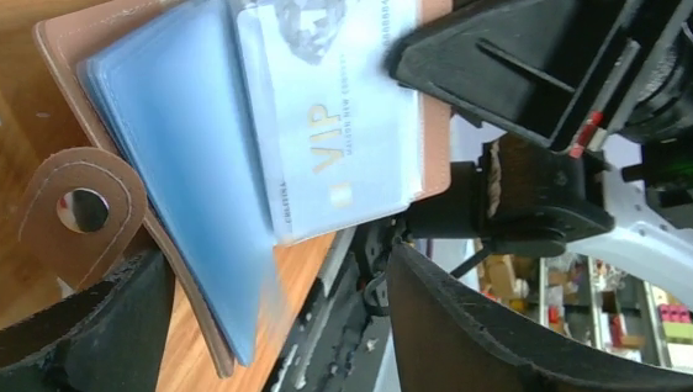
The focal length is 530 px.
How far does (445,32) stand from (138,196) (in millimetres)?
118

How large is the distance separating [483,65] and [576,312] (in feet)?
16.141

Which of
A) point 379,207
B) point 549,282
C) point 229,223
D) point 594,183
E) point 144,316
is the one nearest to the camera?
point 144,316

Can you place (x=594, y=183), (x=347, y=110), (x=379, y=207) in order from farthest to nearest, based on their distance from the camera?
(x=594, y=183), (x=379, y=207), (x=347, y=110)

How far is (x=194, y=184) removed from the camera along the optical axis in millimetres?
143

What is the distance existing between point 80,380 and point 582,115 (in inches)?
7.93

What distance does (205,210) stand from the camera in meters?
0.148

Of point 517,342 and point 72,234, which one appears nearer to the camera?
point 517,342

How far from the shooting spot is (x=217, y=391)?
0.214 metres

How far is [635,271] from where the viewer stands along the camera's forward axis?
44.7 cm

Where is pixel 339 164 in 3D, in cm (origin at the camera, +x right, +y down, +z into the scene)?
(-0.3, -1.1, 19.6)

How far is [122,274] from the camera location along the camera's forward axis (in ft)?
0.355

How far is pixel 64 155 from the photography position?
11.1cm

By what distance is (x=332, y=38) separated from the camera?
0.172 meters

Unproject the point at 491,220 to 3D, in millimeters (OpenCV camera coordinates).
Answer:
(102, 17, 396)

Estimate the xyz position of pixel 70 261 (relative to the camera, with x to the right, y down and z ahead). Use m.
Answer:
(-0.065, 0.016, 0.119)

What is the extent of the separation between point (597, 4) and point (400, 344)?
0.510 ft

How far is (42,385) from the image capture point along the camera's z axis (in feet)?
0.203

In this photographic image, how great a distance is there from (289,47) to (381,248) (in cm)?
25.1

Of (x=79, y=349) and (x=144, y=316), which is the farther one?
(x=144, y=316)

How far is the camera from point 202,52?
147mm

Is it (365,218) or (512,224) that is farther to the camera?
(512,224)

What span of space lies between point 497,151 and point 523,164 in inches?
1.07
